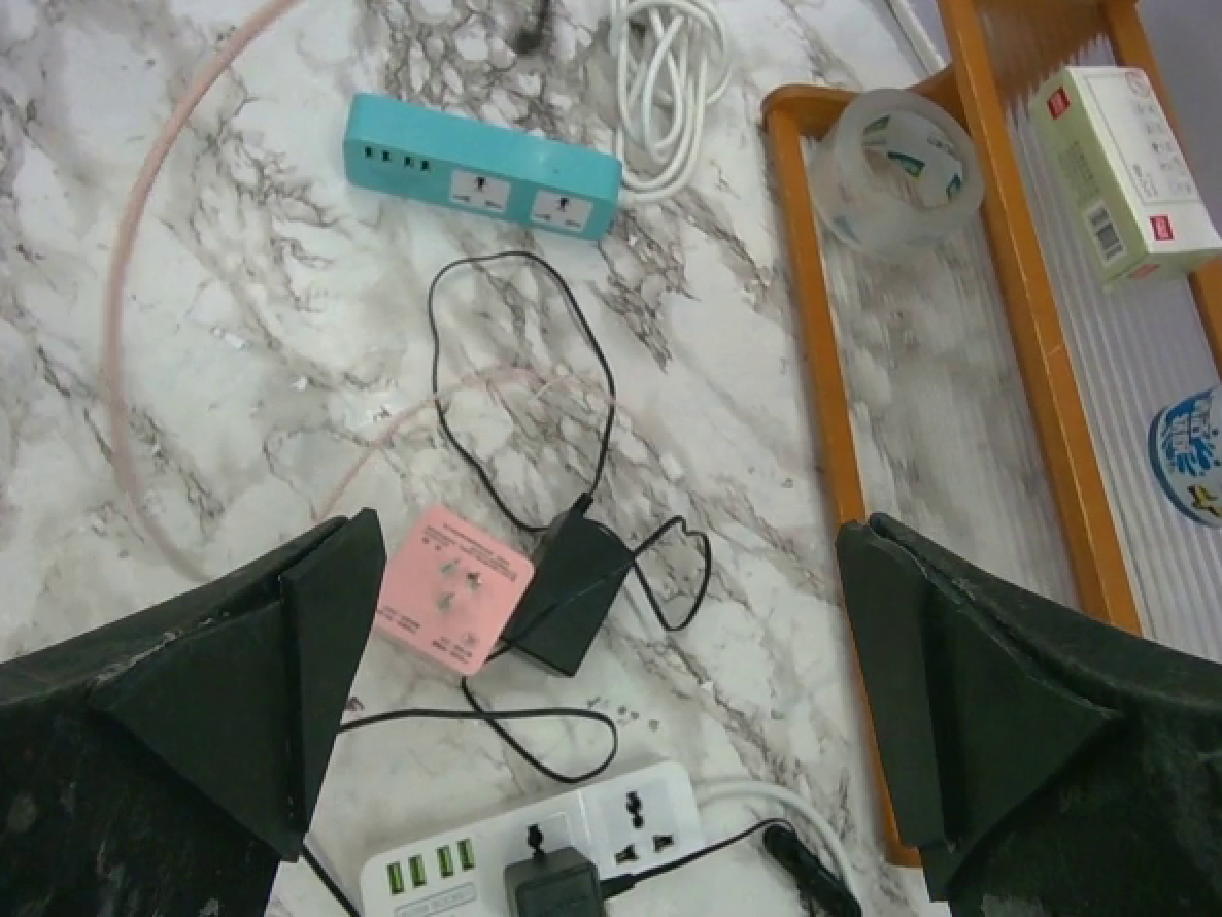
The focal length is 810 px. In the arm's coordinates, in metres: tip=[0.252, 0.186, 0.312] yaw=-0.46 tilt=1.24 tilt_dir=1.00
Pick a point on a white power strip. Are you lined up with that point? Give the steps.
White power strip: at (670, 804)
Spot straight below the gripper: (481, 653)
Gap right in the picture ≈ 0.098 m
Gap up in the picture ≈ -0.069 m
Picture right, in the arm's axes = (cos(yaw), sin(yaw)) = (cos(-0.46), sin(-0.46)) = (0.896, -0.444)
Picture up, in the arm's axes = (-sin(yaw), cos(yaw)) = (0.444, 0.896)
Move = gap right * picture right + gap up * picture up = 0.098 * (0.896, -0.444) + (-0.069) * (0.444, 0.896) = (0.057, -0.105) m
New position = tip + move = (0.252, 0.186) + (0.057, -0.105) = (0.309, 0.081) m
Length of the move = sqrt(0.057^2 + (-0.105)^2) = 0.119 m
Lined up (within 0.02 m)? 0.119 >= 0.02, so no
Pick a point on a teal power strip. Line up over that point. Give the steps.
Teal power strip: at (485, 165)
Spot straight below the gripper: (481, 653)
Gap right in the picture ≈ -0.013 m
Gap up in the picture ≈ 0.268 m
Picture right, in the arm's axes = (cos(yaw), sin(yaw)) = (cos(-0.46), sin(-0.46)) = (0.896, -0.444)
Picture up, in the arm's axes = (-sin(yaw), cos(yaw)) = (0.444, 0.896)
Move = gap right * picture right + gap up * picture up = -0.013 * (0.896, -0.444) + 0.268 * (0.444, 0.896) = (0.107, 0.246) m
New position = tip + move = (0.252, 0.186) + (0.107, 0.246) = (0.359, 0.432) m
Length of the move = sqrt(0.107^2 + 0.246^2) = 0.268 m
Lined up before the move (within 0.02 m)? 0.268 >= 0.02, so no
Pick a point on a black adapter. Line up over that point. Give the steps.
Black adapter: at (573, 586)
Spot straight below the gripper: (481, 653)
Gap right in the picture ≈ 0.044 m
Gap up in the picture ≈ 0.034 m
Picture right, in the arm's axes = (cos(yaw), sin(yaw)) = (cos(-0.46), sin(-0.46)) = (0.896, -0.444)
Picture up, in the arm's axes = (-sin(yaw), cos(yaw)) = (0.444, 0.896)
Move = gap right * picture right + gap up * picture up = 0.044 * (0.896, -0.444) + 0.034 * (0.444, 0.896) = (0.055, 0.011) m
New position = tip + move = (0.252, 0.186) + (0.055, 0.011) = (0.307, 0.197) m
Length of the move = sqrt(0.055^2 + 0.011^2) = 0.056 m
Lined up before the move (within 0.02 m)? 0.056 >= 0.02, so no
